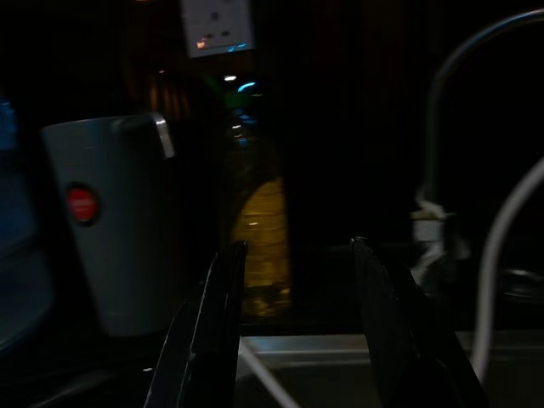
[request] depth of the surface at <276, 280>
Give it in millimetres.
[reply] about 411 millimetres
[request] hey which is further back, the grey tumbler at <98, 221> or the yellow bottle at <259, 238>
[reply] the yellow bottle
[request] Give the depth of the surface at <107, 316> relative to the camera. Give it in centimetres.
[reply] about 37.7 centimetres
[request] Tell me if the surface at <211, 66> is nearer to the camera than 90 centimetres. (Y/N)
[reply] Y
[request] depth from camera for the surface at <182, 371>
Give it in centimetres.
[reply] about 6.1 centimetres
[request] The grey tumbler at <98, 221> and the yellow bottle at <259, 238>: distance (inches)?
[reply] about 6.9 inches
